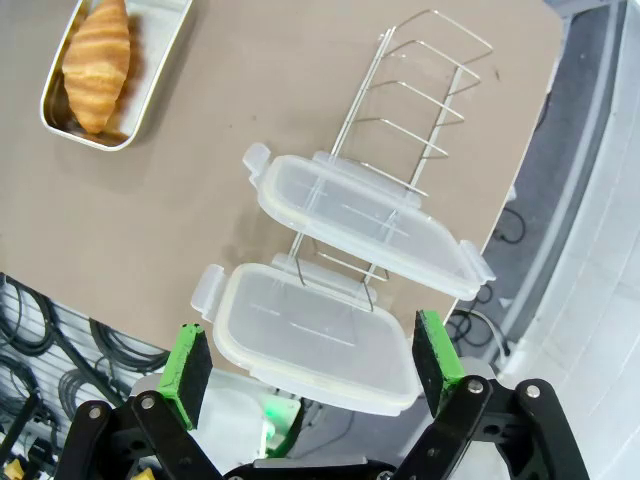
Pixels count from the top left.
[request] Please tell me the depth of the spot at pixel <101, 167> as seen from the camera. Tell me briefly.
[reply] About 34.9 cm from the camera.
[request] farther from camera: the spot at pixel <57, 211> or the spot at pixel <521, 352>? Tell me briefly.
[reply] The spot at pixel <521, 352> is more distant.
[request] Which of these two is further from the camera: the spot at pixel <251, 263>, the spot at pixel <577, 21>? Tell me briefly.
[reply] The spot at pixel <577, 21> is the more distant one.
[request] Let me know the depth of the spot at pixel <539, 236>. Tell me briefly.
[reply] Estimated at 146.2 cm.
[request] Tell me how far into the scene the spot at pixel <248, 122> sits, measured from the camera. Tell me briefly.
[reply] Looks like 35.4 cm.
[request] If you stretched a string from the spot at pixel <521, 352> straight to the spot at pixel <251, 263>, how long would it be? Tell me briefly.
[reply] ~157.8 cm
